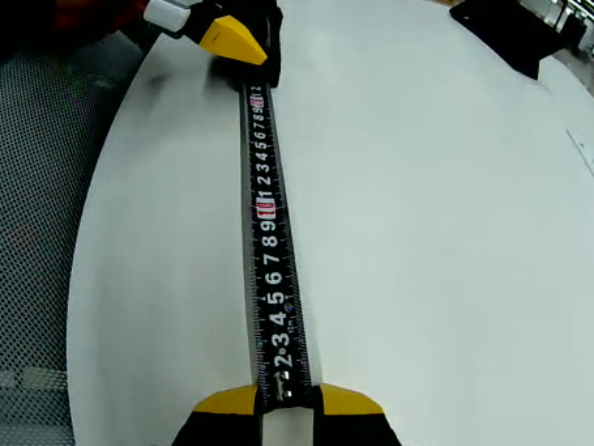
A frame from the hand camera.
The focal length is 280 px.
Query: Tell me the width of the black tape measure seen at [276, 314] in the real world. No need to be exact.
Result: Edge to edge, the black tape measure seen at [276, 314] spans 0.02 m.
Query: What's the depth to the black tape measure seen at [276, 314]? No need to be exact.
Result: Looking through the camera, the black tape measure seen at [276, 314] is about 0.12 m away.
